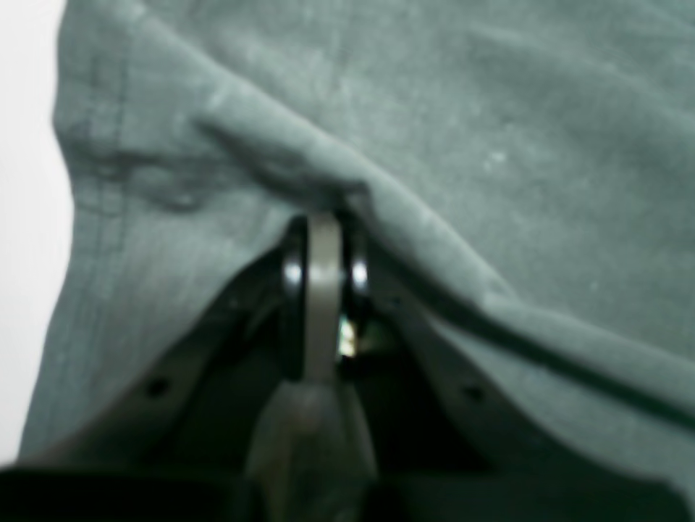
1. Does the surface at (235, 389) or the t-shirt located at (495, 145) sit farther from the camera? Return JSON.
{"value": "t-shirt located at (495, 145)"}
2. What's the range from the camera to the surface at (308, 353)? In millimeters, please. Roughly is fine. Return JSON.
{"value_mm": 101}
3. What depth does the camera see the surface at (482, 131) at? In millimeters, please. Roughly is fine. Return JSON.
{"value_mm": 140}
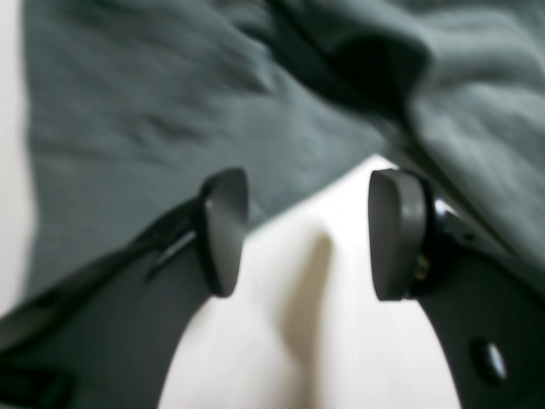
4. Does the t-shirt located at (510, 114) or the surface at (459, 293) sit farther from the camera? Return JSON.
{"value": "t-shirt located at (510, 114)"}
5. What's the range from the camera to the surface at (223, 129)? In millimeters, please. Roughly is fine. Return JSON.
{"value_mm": 142}
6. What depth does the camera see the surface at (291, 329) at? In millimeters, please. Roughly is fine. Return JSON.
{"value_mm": 139}
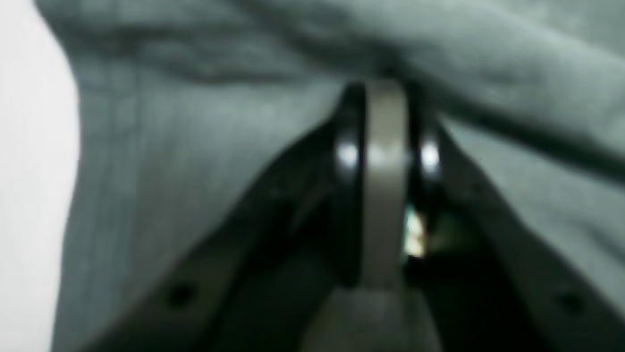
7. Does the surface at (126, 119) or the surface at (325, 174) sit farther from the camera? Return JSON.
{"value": "surface at (126, 119)"}
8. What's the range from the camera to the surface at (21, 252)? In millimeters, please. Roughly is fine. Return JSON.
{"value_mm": 142}
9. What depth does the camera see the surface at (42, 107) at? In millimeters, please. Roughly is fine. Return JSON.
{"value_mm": 136}
